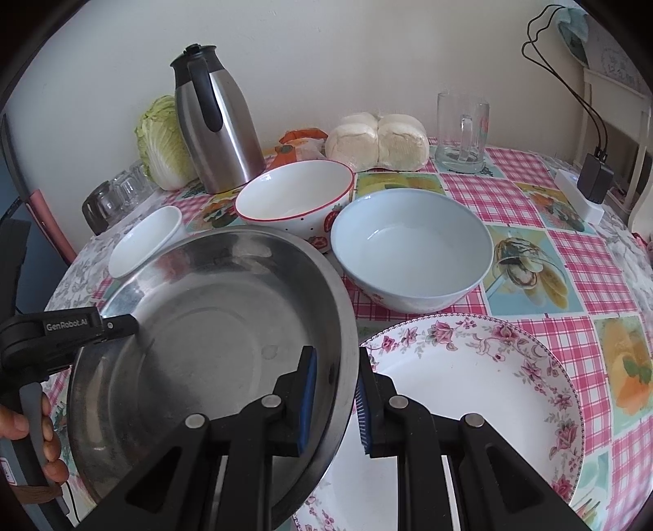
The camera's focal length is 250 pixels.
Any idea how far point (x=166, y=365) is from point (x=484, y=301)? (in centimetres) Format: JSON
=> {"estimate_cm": 25.3}
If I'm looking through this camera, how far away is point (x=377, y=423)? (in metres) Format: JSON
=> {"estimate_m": 0.068}
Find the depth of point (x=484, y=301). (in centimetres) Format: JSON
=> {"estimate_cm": 17.8}
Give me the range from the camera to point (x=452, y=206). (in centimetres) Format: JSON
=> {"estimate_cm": 17.9}
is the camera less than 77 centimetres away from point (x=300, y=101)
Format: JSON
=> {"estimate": true}
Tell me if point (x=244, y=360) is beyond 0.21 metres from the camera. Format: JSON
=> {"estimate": false}
